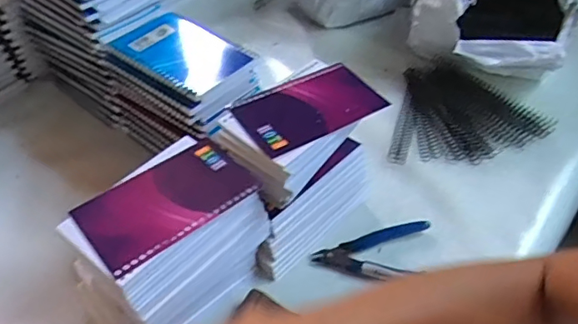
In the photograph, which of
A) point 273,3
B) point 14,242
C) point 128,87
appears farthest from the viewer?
point 273,3

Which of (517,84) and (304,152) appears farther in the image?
(517,84)

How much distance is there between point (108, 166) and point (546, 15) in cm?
59.7

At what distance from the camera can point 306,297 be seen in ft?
1.59

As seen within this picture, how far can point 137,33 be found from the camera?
56.4 centimetres

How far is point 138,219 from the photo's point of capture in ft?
1.35

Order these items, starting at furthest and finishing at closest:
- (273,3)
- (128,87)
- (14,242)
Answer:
(273,3) → (128,87) → (14,242)

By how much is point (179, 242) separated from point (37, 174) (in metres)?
0.26

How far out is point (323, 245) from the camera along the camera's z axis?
1.646 ft

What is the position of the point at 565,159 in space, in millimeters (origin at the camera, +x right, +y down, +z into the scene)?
(316, -3, 594)

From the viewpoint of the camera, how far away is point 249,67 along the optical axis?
54.0 cm

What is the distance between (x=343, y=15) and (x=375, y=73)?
0.369 ft

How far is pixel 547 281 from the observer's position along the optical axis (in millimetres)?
350

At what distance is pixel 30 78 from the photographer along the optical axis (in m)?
0.68

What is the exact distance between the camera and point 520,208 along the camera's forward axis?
0.55 m

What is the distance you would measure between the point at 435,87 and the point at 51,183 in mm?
462

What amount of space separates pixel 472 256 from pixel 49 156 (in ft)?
1.50

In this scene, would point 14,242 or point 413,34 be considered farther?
point 413,34

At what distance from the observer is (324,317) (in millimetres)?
304

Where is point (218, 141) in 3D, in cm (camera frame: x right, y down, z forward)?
(-6.1, -1.8, 46.5)

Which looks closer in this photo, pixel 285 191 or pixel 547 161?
pixel 285 191

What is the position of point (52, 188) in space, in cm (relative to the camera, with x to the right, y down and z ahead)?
(-24.2, 2.7, 55.7)

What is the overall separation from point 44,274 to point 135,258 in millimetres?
139
